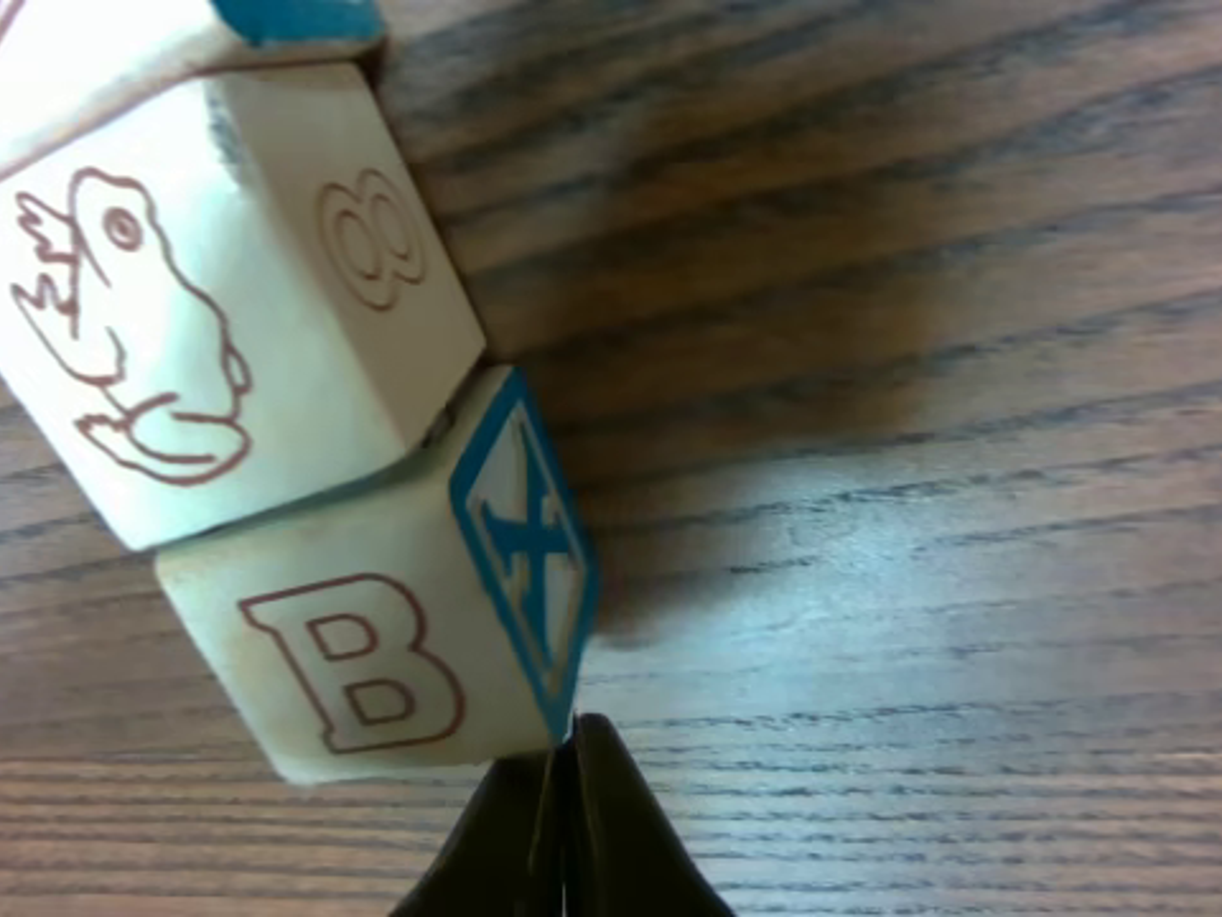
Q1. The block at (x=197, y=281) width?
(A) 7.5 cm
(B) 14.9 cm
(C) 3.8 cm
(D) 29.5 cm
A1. C

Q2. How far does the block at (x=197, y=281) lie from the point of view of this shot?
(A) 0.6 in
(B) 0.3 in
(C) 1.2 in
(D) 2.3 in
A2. D

